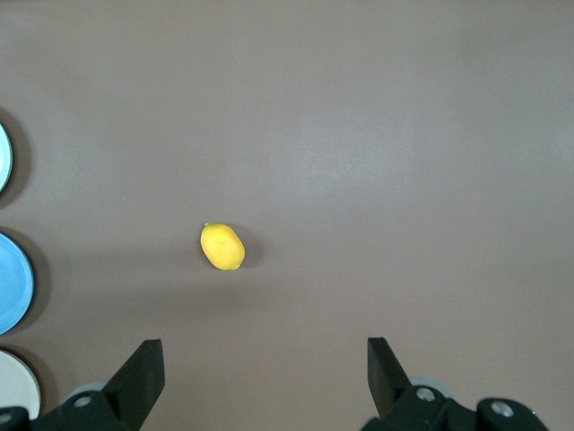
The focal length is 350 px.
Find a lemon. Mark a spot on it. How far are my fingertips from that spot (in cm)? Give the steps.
Where the fingertips would meet: pixel (266, 343), depth ≈ 16.4 cm
Lemon: pixel (221, 246), depth ≈ 55.6 cm
Forward = object depth − fingertip depth = 55.6 − 16.4 = 39.2 cm
Right of the fingertips ≈ -9.7 cm
Down from the fingertips ≈ -1.3 cm
Straight-line distance = √(forward² + right² + down²) = √(39.2² + (-9.7)² + (-1.3)²) = 40.4 cm
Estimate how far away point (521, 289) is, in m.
0.64
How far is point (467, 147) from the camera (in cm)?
61.7
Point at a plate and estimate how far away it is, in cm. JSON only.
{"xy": [16, 277], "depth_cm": 60.0}
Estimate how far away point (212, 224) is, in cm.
57.9
